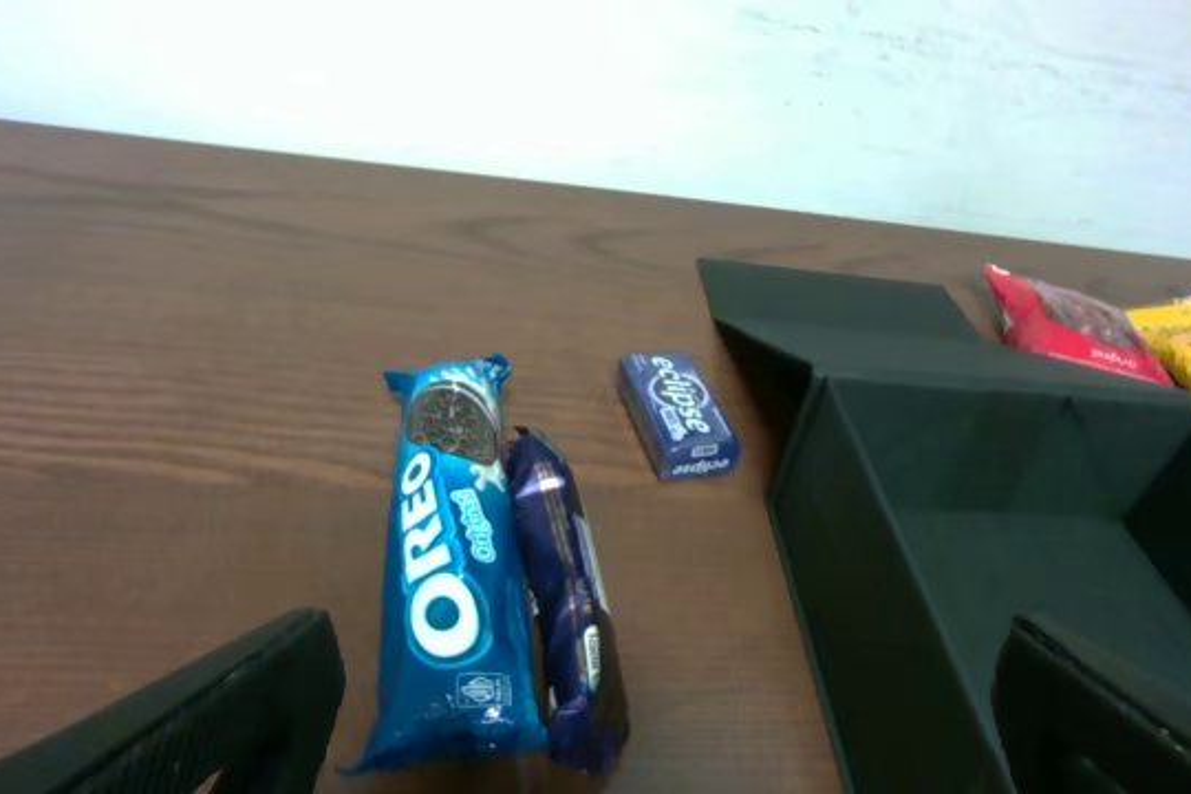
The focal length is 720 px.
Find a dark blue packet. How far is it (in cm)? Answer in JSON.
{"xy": [585, 693], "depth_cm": 22.3}
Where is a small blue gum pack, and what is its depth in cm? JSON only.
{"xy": [680, 420], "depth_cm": 34.5}
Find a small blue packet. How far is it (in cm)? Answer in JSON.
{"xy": [459, 709], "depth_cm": 21.0}
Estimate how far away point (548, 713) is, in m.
0.230
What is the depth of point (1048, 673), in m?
0.083
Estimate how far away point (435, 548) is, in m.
0.244
